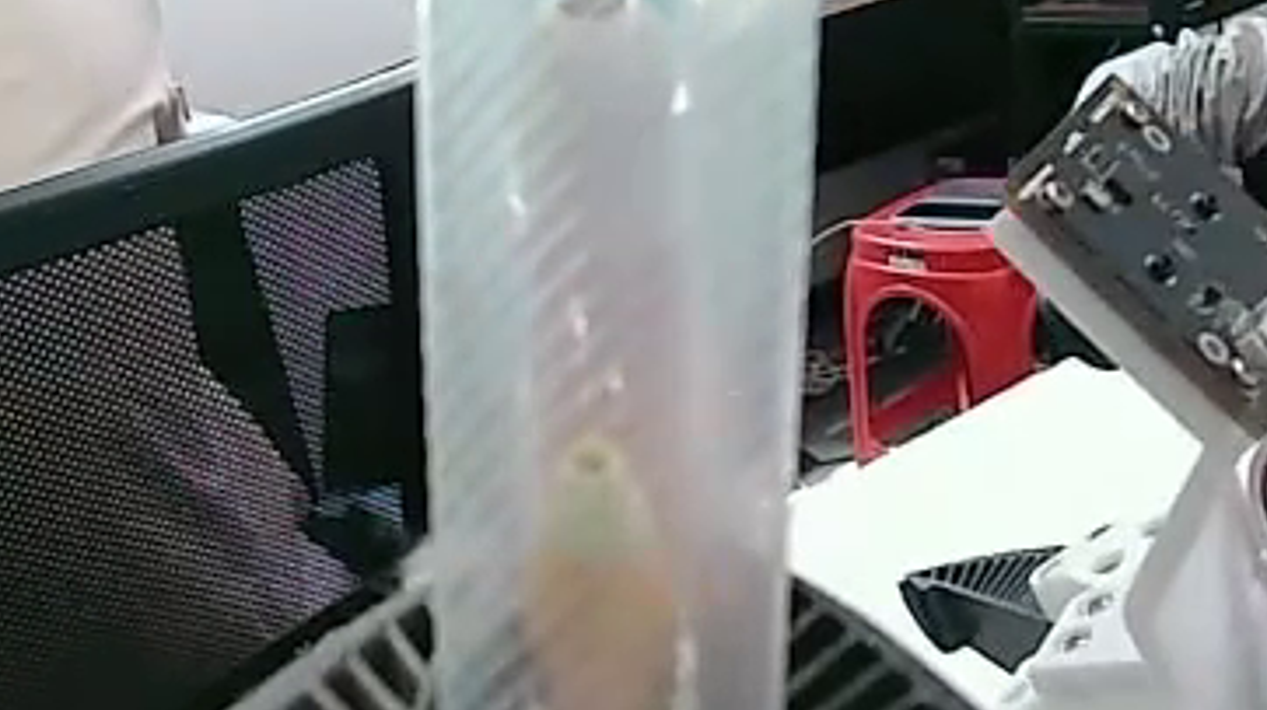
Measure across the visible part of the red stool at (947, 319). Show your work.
Physical size: about 23.0 cm
Edge pixels: (845, 328), (1033, 313)
Apparent size = sqrt((1033 - 845)^2 + (328 - 313)^2) = 189 px
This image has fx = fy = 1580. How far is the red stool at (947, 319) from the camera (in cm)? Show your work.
Depth = focal length * physical size / apparent size = 1580 * 23.0 / 189 = 192.3 cm
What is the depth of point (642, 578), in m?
0.099
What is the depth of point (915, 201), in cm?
193.4
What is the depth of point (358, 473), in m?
0.747
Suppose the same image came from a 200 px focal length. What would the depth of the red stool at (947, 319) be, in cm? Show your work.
Depth = focal length * physical size / apparent size = 200 * 23.0 / 189 = 24.3 cm
